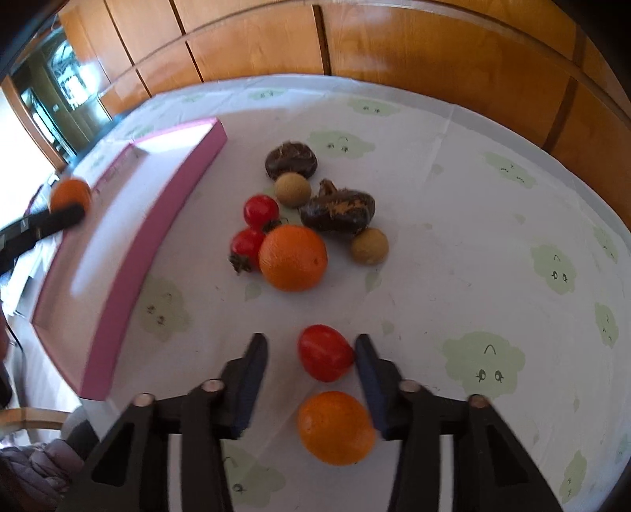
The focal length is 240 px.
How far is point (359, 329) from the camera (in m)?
0.137
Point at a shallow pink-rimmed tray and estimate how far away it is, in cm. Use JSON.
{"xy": [101, 262], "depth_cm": 18.6}
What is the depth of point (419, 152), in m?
0.195
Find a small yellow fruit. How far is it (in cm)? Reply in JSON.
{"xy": [369, 247], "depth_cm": 14.0}
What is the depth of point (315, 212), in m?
0.140
